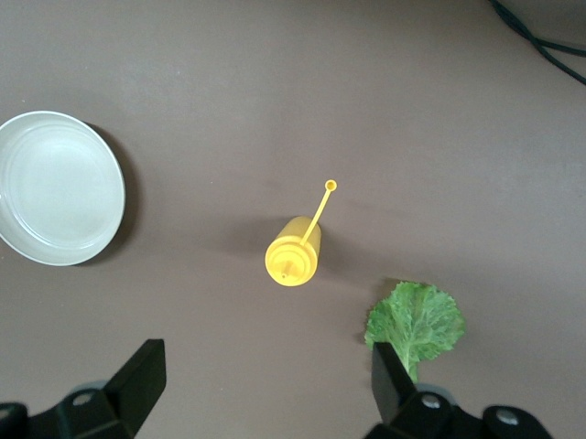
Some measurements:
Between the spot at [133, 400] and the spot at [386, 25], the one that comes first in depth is the spot at [133, 400].
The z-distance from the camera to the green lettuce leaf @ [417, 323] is 0.442 meters.
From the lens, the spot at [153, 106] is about 0.451 meters away.
